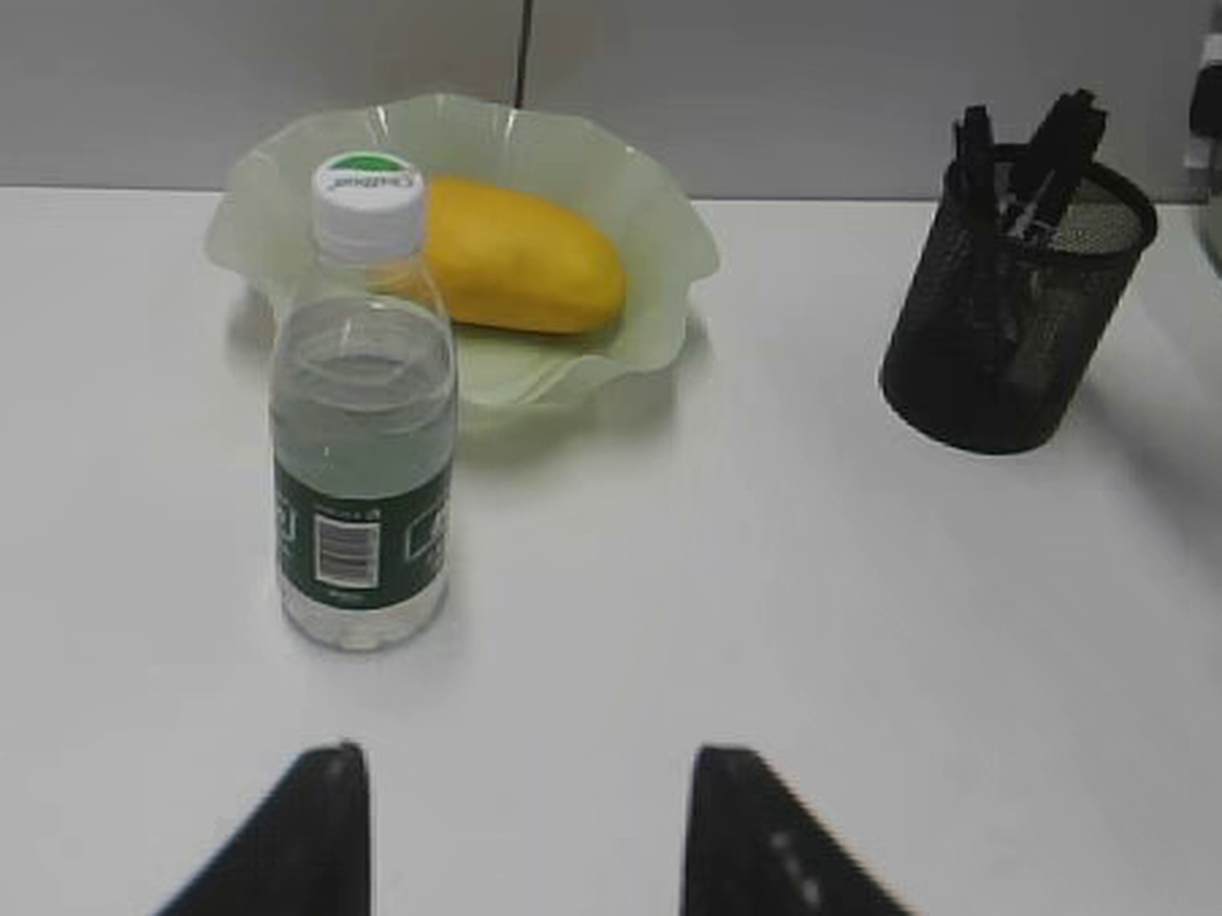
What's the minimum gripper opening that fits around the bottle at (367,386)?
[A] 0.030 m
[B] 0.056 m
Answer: B
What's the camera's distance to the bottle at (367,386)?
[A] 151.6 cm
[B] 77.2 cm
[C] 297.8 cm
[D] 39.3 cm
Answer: D
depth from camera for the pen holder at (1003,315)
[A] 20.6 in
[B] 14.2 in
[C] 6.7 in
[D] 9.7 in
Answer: A
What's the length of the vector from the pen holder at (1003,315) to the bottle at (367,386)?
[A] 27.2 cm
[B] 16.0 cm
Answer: A
